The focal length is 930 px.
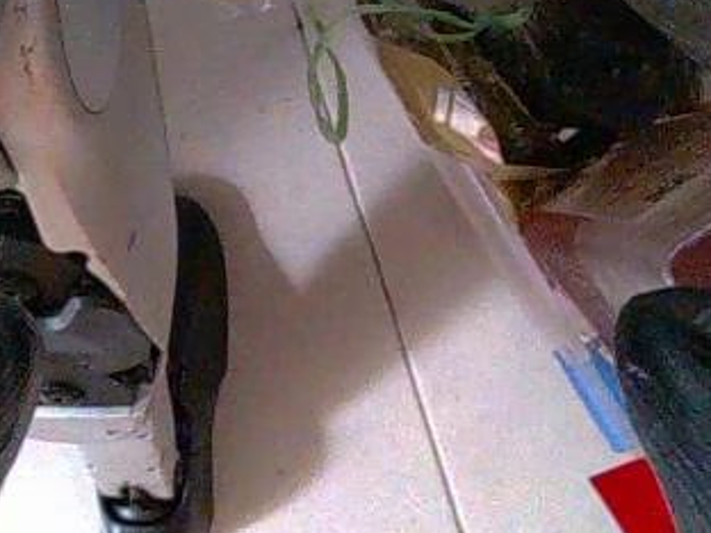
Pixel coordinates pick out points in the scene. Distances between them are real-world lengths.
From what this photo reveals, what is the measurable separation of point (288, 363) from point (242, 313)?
0.043 metres

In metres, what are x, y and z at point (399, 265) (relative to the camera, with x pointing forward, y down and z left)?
(0.578, -0.001, -0.026)

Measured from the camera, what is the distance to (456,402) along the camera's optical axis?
55.5 centimetres

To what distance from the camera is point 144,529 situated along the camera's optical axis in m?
0.505

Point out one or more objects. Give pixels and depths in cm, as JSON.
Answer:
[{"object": "tiled floor", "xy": [276, 395], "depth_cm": 58.3}]

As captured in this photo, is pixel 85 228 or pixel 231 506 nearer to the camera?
pixel 85 228

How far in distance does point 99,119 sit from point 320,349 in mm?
380

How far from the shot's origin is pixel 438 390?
1.830 ft

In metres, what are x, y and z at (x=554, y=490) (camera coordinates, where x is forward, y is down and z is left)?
(0.544, 0.128, -0.113)

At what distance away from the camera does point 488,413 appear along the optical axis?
1.811 ft

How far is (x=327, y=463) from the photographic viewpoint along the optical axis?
1.856 feet

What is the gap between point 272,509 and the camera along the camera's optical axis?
560 millimetres

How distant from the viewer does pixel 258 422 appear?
58.0 cm

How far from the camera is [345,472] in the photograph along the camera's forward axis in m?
0.563

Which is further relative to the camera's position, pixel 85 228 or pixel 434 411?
pixel 434 411

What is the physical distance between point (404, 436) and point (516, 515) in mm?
78

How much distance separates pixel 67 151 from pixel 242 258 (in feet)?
1.254
